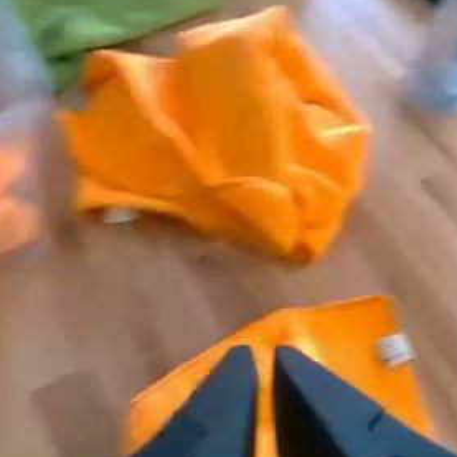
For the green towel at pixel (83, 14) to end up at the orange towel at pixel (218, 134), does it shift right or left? right
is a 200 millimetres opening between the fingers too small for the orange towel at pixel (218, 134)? Yep.
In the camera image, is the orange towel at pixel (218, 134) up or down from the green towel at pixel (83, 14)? down
